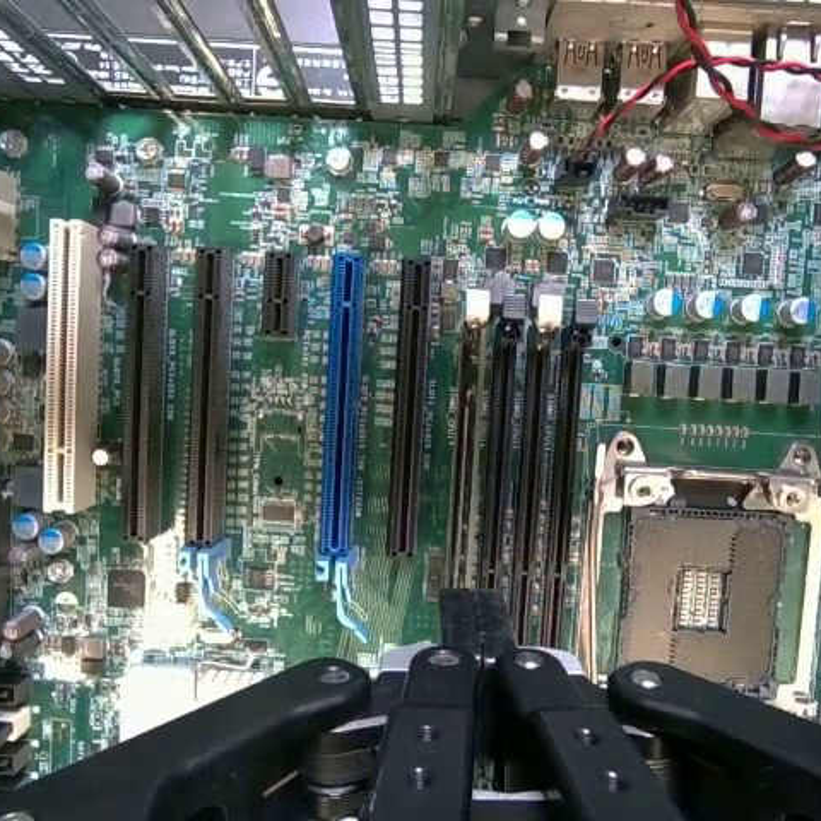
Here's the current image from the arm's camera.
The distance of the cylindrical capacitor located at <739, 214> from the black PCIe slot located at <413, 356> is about 10.4 cm.
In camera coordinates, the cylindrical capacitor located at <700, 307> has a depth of 19.9 cm.
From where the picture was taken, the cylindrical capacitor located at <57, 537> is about 20.2 cm away.
